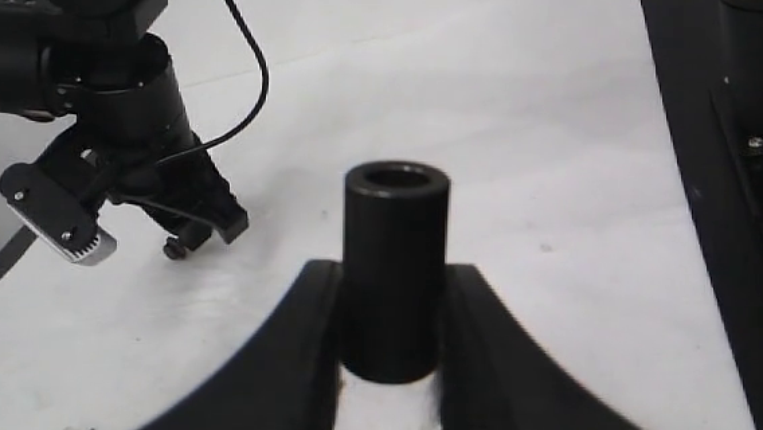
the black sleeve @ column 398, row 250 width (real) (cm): 1.8
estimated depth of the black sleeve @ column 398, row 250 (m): 0.103
